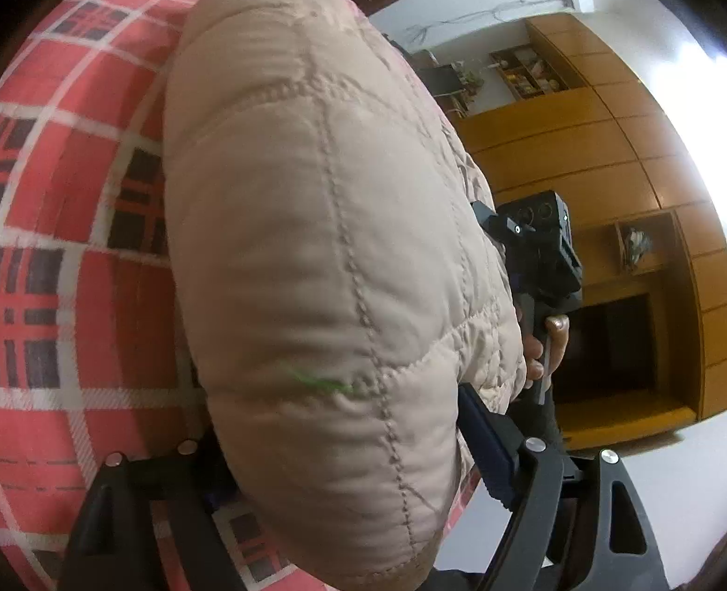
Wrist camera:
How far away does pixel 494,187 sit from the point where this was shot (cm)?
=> 167.1cm
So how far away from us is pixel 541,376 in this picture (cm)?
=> 22.1cm
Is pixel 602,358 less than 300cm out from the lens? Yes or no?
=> yes
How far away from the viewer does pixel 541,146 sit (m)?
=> 1.477m
